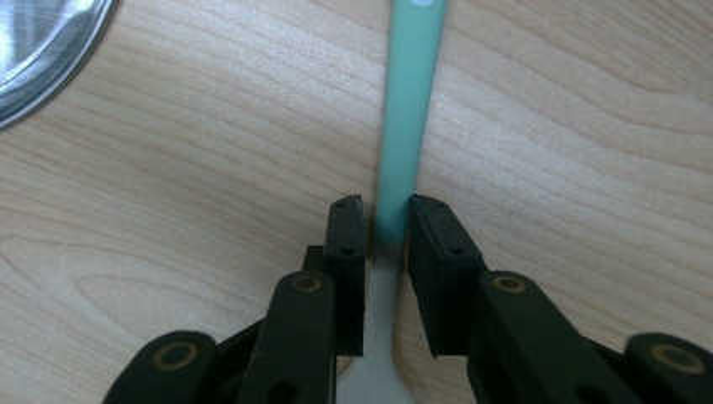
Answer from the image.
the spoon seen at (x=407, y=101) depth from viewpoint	102 mm
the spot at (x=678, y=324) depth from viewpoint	114 mm
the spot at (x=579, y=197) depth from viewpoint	109 mm
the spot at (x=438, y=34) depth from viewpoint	101 mm
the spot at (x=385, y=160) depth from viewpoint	105 mm
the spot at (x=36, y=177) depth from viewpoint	112 mm
